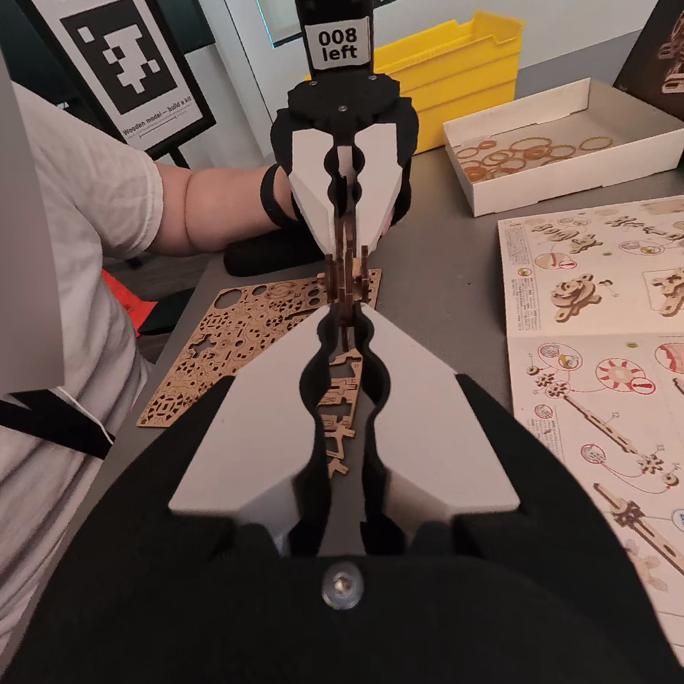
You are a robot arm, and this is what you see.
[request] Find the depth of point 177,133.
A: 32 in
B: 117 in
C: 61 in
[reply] A: 32 in
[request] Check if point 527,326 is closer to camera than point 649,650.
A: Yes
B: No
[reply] B: No
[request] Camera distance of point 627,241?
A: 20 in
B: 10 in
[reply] B: 10 in
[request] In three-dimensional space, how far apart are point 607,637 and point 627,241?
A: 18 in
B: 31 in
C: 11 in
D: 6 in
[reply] C: 11 in
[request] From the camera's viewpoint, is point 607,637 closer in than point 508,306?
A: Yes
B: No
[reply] A: Yes
